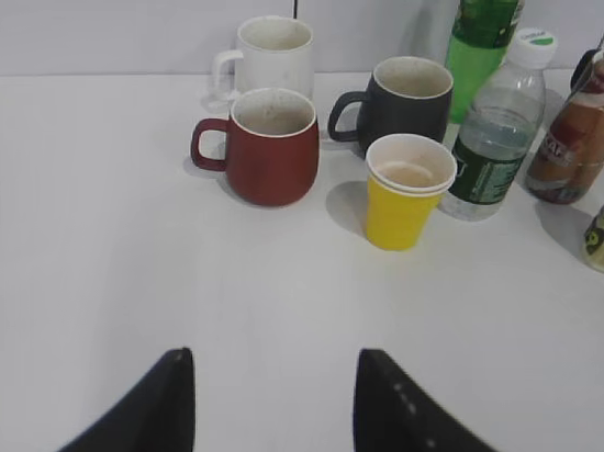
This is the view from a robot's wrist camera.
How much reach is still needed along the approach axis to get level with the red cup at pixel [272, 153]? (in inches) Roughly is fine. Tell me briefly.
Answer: Around 14 inches forward.
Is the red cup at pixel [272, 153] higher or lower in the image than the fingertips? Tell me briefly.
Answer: The red cup at pixel [272, 153] is higher in the image.
